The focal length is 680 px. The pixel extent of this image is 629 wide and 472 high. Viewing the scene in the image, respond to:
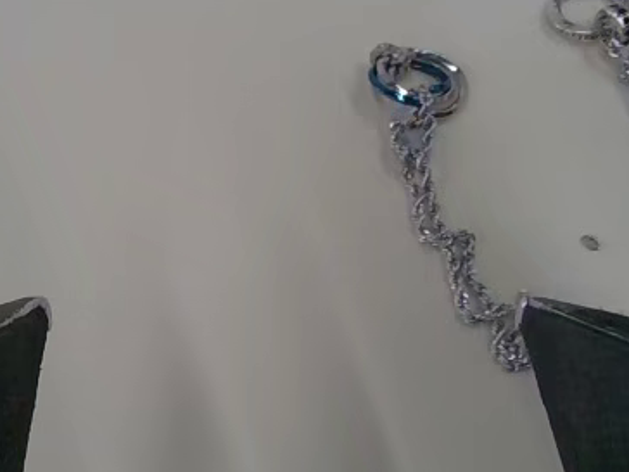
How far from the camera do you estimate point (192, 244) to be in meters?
0.17

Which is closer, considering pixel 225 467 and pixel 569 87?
pixel 225 467

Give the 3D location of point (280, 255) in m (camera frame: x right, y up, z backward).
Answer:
(-0.008, -0.004, -0.165)

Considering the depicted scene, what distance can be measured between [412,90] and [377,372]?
7.4 cm

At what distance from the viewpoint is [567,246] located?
0.539 ft

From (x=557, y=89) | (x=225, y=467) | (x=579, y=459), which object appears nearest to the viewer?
(x=579, y=459)

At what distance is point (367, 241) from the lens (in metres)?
0.17

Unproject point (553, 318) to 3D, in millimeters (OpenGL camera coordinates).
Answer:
(32, -11, -96)

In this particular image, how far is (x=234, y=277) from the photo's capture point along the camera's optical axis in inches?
6.42

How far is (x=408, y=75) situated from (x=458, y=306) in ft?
0.21

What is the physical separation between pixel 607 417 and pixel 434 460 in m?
0.07

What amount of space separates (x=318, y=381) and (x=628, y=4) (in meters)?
0.13

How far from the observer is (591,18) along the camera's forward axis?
193 millimetres

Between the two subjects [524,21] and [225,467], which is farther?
[524,21]

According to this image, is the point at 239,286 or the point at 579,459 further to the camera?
the point at 239,286

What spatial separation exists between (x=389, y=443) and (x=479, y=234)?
5.3 centimetres

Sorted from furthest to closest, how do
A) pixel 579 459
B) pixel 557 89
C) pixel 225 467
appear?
pixel 557 89, pixel 225 467, pixel 579 459

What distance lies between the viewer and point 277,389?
15.1 centimetres

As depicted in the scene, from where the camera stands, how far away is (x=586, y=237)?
6.50 inches

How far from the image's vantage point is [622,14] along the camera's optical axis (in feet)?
0.62

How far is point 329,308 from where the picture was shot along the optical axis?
159 millimetres

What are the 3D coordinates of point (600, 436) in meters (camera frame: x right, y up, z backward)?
(0.033, -0.023, -0.083)

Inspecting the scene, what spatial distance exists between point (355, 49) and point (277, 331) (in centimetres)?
8.3
